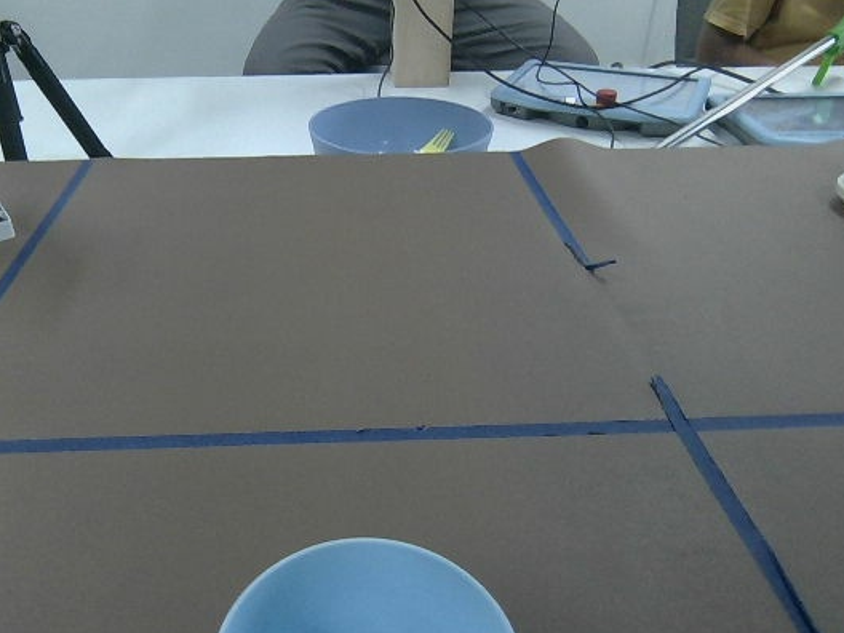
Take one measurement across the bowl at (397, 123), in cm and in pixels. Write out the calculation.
Physical span ≈ 19.7 cm
Edges: (309, 126), (489, 122)
Apparent span = √((489 - 309)² + (126 - 122)²) = 180 px
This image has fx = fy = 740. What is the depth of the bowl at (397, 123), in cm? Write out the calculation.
Depth = focal length × physical span / apparent span = 740 × 19.7 / 180 = 81.0 cm
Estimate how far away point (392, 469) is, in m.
0.357
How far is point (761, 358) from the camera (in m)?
0.431
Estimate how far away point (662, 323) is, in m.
0.462
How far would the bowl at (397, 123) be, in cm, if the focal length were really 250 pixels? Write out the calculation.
Depth = focal length × physical span / apparent span = 250 × 19.7 / 180 = 27.4 cm
